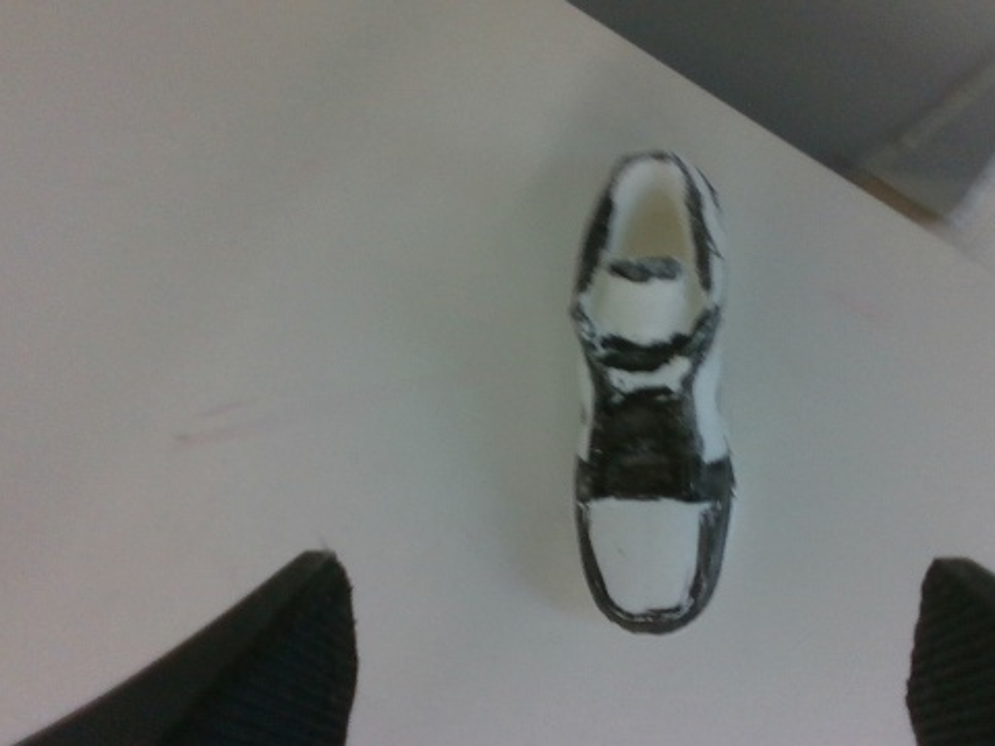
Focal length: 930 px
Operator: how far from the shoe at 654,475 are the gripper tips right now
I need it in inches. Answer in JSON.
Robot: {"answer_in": 7.4}
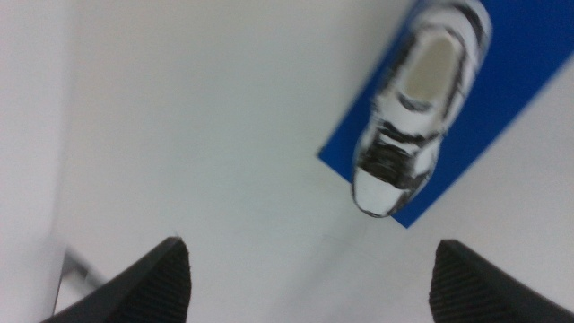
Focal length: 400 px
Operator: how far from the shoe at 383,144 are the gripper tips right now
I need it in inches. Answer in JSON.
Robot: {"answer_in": 6.3}
